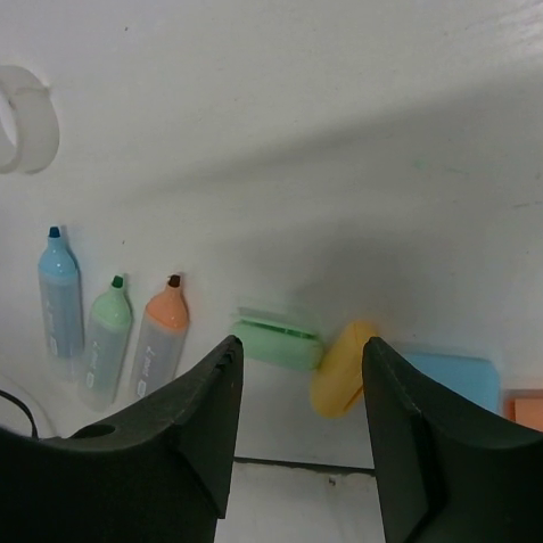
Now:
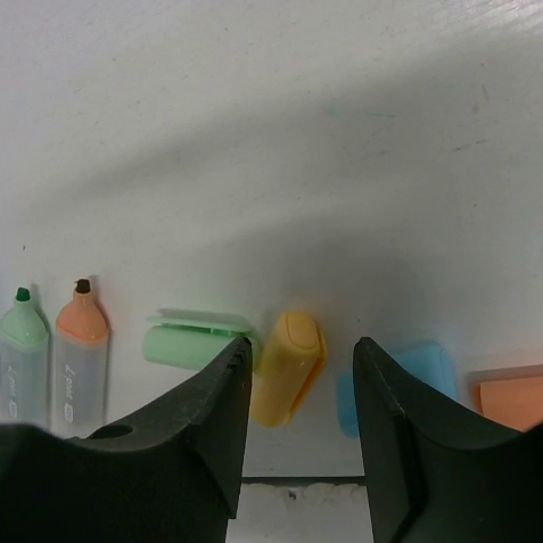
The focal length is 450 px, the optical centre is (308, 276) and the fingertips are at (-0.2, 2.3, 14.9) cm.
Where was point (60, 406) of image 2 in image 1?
[134, 382]
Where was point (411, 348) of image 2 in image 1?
[463, 364]
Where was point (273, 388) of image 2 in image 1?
[336, 385]
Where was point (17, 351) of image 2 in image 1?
[105, 329]
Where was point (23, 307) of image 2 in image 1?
[116, 293]
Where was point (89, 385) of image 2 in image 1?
[164, 366]
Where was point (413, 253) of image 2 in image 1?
[471, 285]
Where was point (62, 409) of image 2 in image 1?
[135, 384]
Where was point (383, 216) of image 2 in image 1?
[448, 252]
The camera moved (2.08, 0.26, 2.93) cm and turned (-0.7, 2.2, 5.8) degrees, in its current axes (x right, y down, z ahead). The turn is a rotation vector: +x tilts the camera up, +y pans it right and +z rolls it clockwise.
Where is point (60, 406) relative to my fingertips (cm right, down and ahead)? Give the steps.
Match in image 1: (134, 382)
Lens distortion: small
Corrected for the turn = (134, 382) rotated by (0.7, -2.2, -5.8) degrees = (126, 396)
Shift in x = 126 - 60 = 66 px
Pixels from centre = 126 - 308 = -182 px
Depth = (focal length * move right - pixels from centre * move ahead) / shift = (450 * 2.08 - (-182) * 2.93) / 66 = (936 - (-533.26)) / 66 = 1469.26 / 66 = 22.3 cm
Right of the camera ~ -12.5 cm
Down from the camera ~ 6.5 cm
Offset = (right, down, depth) - fingertips = (-12.5, 6.5, 22.3) - (-0.2, 2.3, 14.9) = (-12.3, 4.2, 7.4) cm
If I closed now, would that point be between the fingertips? no
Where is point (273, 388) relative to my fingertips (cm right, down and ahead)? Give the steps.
Match in image 1: (336, 385)
Lens distortion: small
Corrected for the turn = (336, 385) rotated by (0.7, -2.2, -5.8) degrees = (329, 376)
Shift in x = 329 - 273 = 56 px
Pixels from centre = 329 - 308 = 21 px
Depth = (focal length * move right - pixels from centre * move ahead) / shift = (450 * 2.08 - 21 * 2.93) / 56 = (936 - 61.53) / 56 = 874.47 / 56 = 15.6 cm
Right of the camera = (x - centre x) * depth / focal length = (273 - 308) * 15.6 / 450 = -1.2 cm
Down from the camera = (y - centre y) * depth / focal length = (388 - 276) * 15.6 / 450 = 3.9 cm
Offset = (right, down, depth) - fingertips = (-1.2, 3.9, 15.6) - (-0.2, 2.3, 14.9) = (-1.0, 1.6, 0.7) cm
If I closed now, would that point be between the fingertips? maybe
